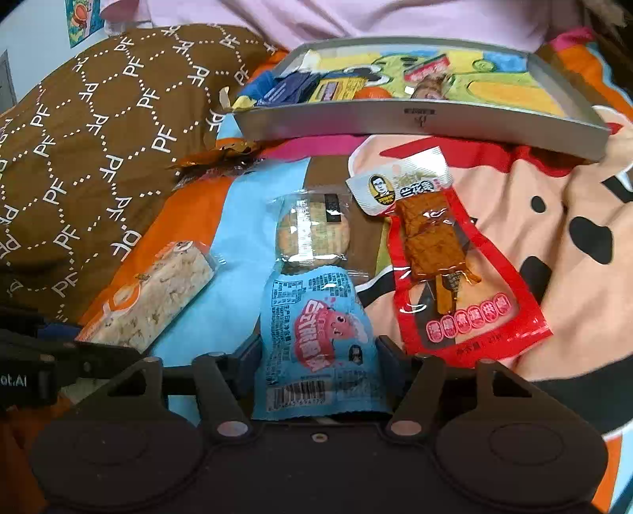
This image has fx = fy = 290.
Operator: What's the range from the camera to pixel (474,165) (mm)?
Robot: Looks like 199 mm.
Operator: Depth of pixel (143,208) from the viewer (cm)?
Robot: Looks like 24.2 cm.
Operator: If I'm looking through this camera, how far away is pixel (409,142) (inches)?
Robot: About 8.4 in from the camera.
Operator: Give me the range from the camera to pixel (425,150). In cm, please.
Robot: Maybe 20.9 cm.
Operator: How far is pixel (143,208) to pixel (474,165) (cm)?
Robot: About 29.3 cm.
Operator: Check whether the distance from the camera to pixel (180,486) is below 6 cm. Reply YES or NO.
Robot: YES
